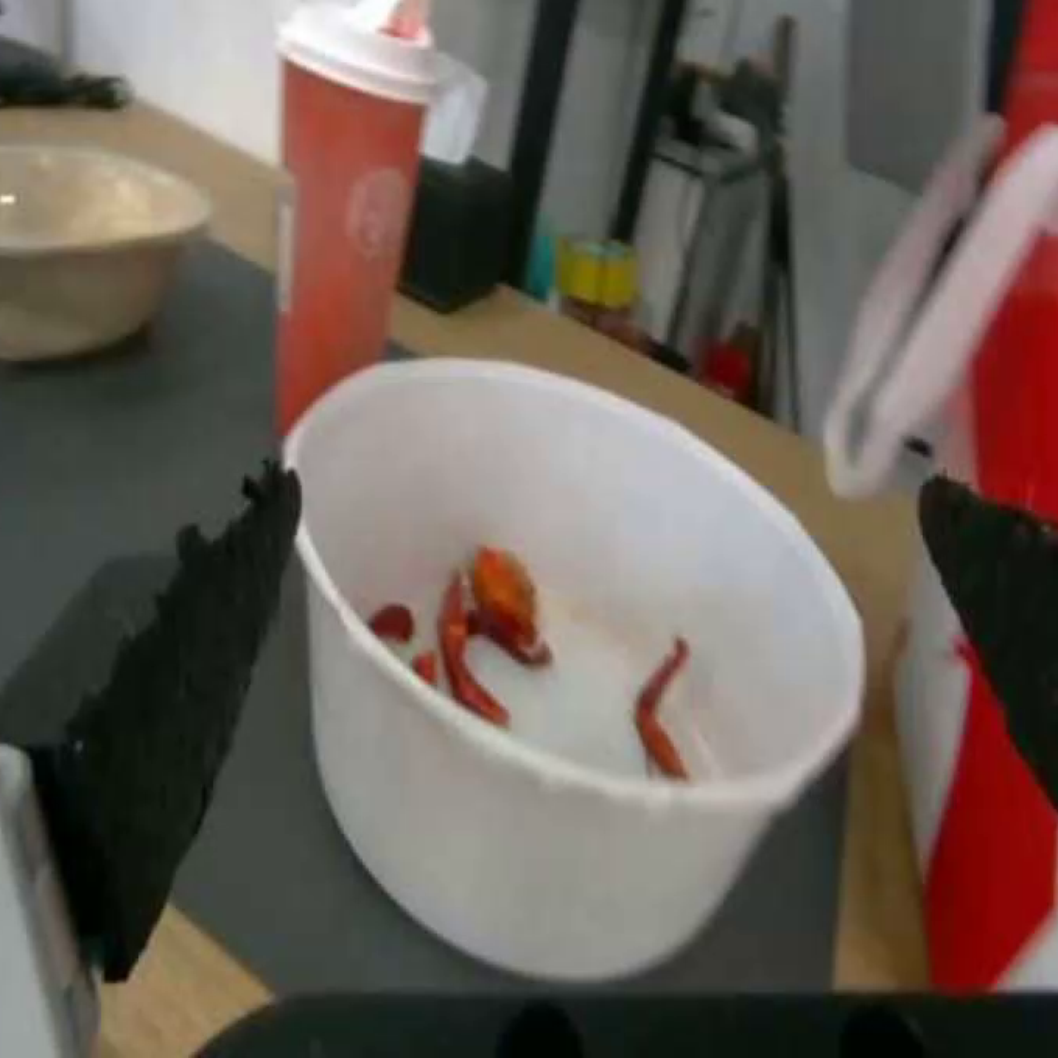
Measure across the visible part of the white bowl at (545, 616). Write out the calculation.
True size ≈ 21.7 cm
Edge pixels: (359, 856), (688, 434)
Size in pixels = √((688 − 359)² + (856 − 434)²) = 535 px
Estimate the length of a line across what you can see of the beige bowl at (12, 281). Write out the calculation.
True size ≈ 13.3 cm
Edge pixels: (12, 147), (12, 360)
Size in pixels = 360 − 147 = 213 px
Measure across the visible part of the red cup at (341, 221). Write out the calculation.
True size ≈ 6.7 cm
Edge pixels: (281, 221), (407, 223)
Size in pixels = √((407 − 281)² + (223 − 221)²) = 126 px
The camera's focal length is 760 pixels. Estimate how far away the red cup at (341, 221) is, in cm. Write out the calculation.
Distance = focal length × true size / size in pixels = 760 × 6.7 / 126 = 40.4 cm
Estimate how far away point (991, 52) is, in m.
1.412
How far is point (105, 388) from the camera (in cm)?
45.1
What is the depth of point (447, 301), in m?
0.717
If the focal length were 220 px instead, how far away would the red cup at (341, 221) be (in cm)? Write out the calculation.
Distance = focal length × true size / size in pixels = 220 × 6.7 / 126 = 11.7 cm
